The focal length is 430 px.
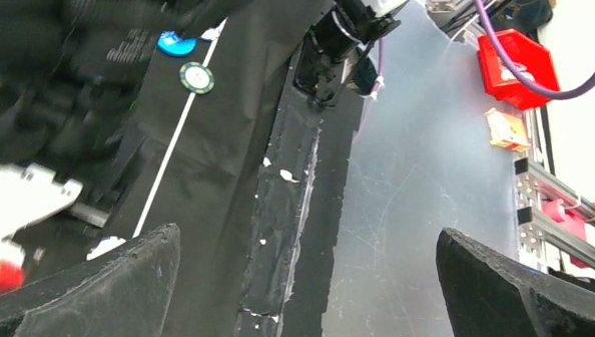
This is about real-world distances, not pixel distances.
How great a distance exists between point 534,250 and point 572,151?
2053 mm

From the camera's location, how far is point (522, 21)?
10.010 ft

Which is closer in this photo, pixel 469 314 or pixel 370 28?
pixel 469 314

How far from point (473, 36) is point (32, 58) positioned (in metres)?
0.923

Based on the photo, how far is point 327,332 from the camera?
0.480m

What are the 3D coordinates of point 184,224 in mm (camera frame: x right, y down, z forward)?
(-113, 56, 437)

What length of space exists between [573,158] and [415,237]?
2296mm

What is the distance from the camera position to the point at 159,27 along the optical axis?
0.193 metres

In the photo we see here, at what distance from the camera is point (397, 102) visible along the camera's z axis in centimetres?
69.7

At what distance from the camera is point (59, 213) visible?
0.770 ft

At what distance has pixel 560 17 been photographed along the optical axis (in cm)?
301.2

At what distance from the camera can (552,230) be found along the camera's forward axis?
2.582 ft

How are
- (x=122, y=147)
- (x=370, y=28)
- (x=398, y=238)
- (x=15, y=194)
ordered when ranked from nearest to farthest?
(x=15, y=194)
(x=122, y=147)
(x=370, y=28)
(x=398, y=238)

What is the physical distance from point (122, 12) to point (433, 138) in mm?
613

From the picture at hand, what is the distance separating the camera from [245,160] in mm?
507

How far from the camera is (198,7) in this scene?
0.185 metres

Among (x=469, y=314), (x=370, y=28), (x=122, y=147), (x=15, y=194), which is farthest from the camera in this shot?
(x=370, y=28)

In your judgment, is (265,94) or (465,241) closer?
(465,241)

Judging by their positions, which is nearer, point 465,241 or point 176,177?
point 465,241

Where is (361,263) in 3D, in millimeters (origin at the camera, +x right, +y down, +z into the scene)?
(81, 120, 541)

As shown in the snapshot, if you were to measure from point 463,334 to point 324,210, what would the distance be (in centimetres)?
41.8

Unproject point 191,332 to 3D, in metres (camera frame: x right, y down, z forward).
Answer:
(-0.099, 0.154, 0.404)

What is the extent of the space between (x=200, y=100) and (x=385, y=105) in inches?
12.00
